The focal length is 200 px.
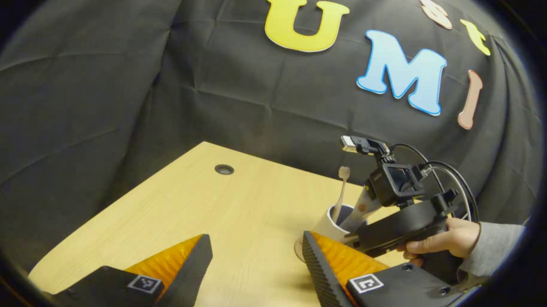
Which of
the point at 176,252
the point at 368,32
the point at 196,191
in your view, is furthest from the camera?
the point at 368,32

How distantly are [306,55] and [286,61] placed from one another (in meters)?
0.093

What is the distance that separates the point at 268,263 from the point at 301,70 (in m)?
0.762

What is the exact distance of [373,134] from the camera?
2.419 ft

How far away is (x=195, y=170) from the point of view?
523mm

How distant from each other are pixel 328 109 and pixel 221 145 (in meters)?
0.512

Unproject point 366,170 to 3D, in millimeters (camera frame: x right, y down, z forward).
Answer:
(425, 90, 788)

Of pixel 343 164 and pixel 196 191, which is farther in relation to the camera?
pixel 343 164

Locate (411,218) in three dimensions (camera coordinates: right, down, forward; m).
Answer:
(0.176, 0.092, 0.180)

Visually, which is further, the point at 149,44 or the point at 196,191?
the point at 149,44

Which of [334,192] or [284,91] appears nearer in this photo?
[334,192]

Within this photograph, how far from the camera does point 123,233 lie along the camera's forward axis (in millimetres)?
240

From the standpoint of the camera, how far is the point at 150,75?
2.392 ft

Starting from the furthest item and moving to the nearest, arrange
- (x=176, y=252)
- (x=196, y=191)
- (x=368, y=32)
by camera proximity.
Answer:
(x=368, y=32)
(x=196, y=191)
(x=176, y=252)

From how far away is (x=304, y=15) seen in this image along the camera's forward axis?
0.628 metres

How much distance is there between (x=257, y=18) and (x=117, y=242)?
1.016 metres

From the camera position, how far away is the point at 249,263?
0.283m

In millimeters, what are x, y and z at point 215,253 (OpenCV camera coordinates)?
(-100, 204, 284)

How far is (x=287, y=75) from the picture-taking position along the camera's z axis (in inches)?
28.84

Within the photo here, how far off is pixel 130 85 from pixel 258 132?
66.0 centimetres

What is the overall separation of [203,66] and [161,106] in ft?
1.087

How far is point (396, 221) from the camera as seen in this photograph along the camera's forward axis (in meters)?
0.190

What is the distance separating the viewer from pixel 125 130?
2.256 feet
